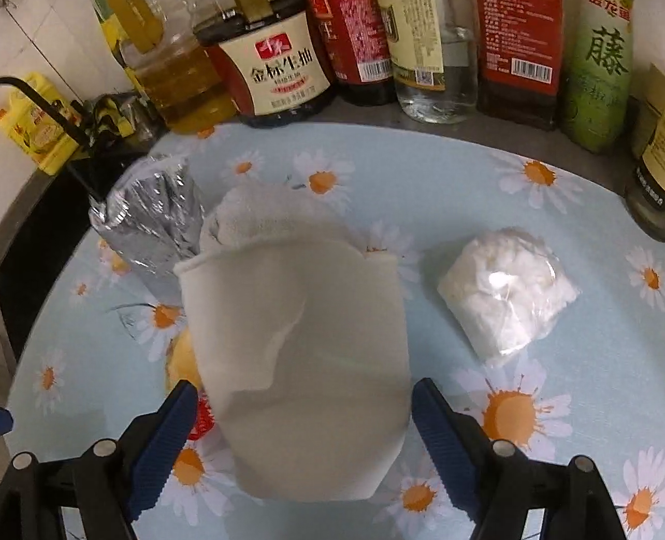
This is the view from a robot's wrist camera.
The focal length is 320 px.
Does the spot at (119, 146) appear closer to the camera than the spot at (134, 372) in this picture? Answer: no
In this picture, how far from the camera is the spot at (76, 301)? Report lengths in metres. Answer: 0.220 m
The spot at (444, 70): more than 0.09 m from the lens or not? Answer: yes
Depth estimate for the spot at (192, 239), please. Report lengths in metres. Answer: 0.142 m
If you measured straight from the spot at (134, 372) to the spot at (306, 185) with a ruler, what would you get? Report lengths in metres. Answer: 0.169 m
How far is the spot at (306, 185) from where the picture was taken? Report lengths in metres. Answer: 0.211 m
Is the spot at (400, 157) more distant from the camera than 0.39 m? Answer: no
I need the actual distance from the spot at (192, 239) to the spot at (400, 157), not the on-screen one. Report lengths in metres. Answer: 0.144 m
